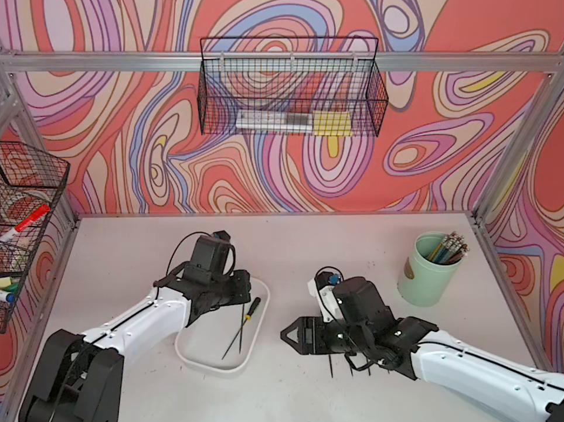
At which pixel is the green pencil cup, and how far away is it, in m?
(423, 281), 0.989 m
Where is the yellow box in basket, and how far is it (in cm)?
(323, 119), 92.7 cm
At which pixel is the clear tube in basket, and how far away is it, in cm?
(296, 122), 83.5 cm
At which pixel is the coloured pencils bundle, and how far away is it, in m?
(451, 249), 0.917 m
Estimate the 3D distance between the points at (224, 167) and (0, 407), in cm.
76.9
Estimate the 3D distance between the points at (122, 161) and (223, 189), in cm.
27.7
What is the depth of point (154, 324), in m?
0.573
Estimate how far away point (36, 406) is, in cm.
48.0
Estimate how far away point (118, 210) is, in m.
1.259
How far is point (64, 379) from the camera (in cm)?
51.9
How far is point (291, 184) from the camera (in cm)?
119.8
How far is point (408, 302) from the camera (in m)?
1.047
